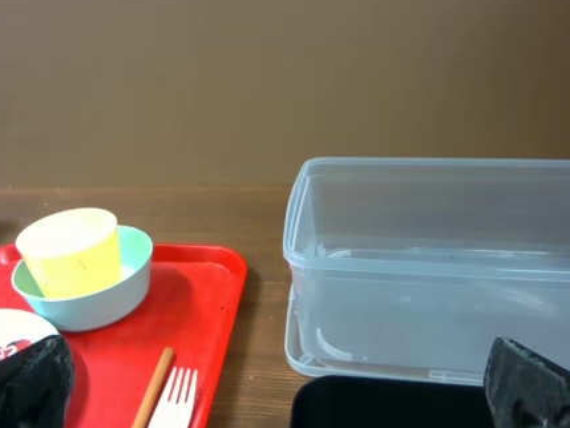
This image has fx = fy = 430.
To find the small white bowl at 87,313 in a copy of this photo rotated 180 degrees, should you look on the right or left? right
If a pan meant to centre the small white bowl at 87,313 went the right way but far too far, which edge of the view would the small white bowl at 87,313 drift toward, left or right? right
Does the red tray at 184,318 come after or before the image centre in a left-to-right scan? before
Would cropping away the right half of this picture keep the part of the red tray at 184,318 in view? yes
